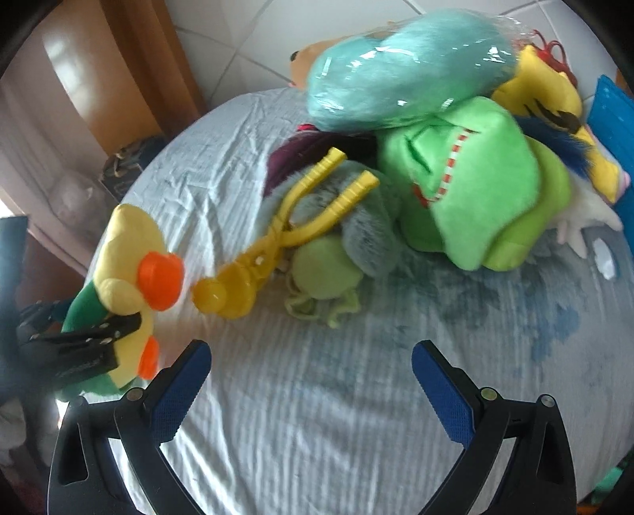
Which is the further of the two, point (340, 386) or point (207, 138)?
point (207, 138)

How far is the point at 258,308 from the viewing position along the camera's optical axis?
0.24 meters

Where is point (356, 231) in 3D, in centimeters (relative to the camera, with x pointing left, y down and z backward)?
(-3.5, -3.1, -18.7)

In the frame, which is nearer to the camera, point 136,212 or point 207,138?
point 136,212

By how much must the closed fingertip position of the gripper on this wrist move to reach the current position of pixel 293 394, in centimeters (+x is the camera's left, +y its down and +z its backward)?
(1.7, 7.2, -6.7)

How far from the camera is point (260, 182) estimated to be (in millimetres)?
326

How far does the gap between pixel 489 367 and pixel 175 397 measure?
0.25 meters

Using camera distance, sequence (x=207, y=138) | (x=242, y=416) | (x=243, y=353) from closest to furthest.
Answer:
(x=242, y=416), (x=243, y=353), (x=207, y=138)

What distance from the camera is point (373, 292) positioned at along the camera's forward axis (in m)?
0.23

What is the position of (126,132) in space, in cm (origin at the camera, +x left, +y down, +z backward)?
(59.8, -44.5, -52.0)

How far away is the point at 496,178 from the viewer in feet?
0.40

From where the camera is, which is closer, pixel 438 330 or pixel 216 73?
pixel 438 330

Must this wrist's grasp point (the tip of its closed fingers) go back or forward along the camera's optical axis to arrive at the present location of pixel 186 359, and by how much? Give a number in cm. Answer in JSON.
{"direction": "back", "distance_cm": 4.2}

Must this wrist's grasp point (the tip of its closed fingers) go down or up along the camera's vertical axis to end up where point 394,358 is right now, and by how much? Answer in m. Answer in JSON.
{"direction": "down", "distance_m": 0.041}

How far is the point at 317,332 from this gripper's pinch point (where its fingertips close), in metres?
0.09

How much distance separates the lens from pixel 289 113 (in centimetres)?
42.0

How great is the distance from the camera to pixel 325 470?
0.522 feet

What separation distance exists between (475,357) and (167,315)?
1.086ft

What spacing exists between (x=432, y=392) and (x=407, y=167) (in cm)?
20.4

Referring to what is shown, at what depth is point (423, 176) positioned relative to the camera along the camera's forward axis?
0.20 meters

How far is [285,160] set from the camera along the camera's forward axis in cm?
22.1

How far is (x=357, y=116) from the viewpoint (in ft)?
0.56

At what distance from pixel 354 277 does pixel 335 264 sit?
0.062 feet

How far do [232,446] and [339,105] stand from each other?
1.022ft

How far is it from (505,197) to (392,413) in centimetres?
19.1

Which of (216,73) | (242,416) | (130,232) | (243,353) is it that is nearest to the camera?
(130,232)

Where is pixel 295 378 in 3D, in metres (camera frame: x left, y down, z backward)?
(0.015, 0.095, -0.202)
